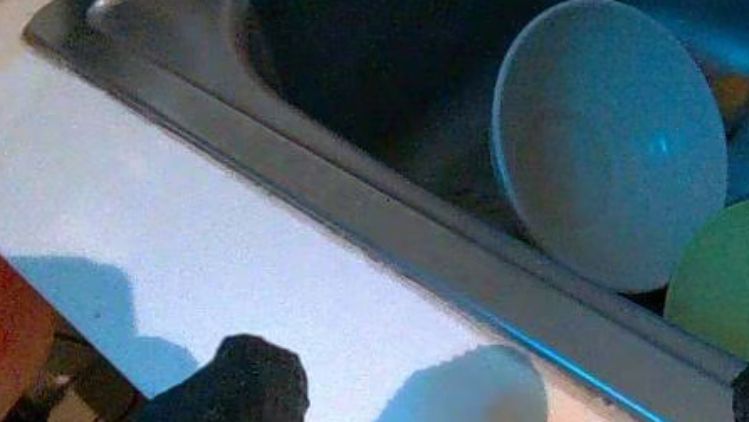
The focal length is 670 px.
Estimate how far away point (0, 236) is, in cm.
20.4
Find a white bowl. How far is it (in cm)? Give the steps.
Position in the image: (608, 147)
Endpoints: (503, 65), (709, 215)
Apparent size = √((709 − 503)² + (215 − 65)²) = 255 px
Physical size ≈ 14.4 cm
Distance = focal length × physical size / apparent size = 670 × 14.4 / 255 = 37.8 cm
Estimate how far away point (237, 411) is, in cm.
7.9
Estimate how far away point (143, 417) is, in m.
0.076
